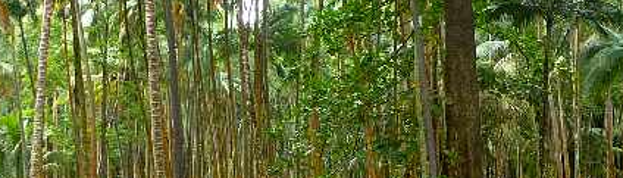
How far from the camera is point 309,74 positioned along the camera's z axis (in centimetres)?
1915

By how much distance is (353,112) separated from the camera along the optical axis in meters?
18.1

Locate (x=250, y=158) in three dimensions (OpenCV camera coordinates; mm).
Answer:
(-1700, 1934, 30335)

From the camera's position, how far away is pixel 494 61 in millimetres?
29334

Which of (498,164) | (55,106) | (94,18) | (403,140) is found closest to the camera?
(403,140)

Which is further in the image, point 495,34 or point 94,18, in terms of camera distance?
point 94,18

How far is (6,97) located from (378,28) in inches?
1520

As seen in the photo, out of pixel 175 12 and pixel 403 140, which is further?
pixel 175 12

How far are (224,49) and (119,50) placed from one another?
666 centimetres

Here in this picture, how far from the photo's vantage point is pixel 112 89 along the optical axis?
1741 inches

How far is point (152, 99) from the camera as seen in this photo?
19473mm

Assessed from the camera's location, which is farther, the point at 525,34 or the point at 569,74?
the point at 569,74

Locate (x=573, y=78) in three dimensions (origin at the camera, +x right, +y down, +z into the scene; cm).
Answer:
(806, -32, 3302)

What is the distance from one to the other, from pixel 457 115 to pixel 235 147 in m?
17.0

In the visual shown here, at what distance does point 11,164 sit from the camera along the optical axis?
44035 mm

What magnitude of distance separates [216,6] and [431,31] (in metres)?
20.7

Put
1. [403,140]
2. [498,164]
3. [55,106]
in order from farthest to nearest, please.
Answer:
[55,106] > [498,164] > [403,140]

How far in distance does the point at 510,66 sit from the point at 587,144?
14302mm

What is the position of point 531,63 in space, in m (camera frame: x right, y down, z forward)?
(3.93, -0.45, 19.23)

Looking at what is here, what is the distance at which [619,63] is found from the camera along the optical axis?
2940cm

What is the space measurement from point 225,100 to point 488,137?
62.3ft

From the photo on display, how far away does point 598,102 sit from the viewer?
35808mm

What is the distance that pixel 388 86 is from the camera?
1833 cm
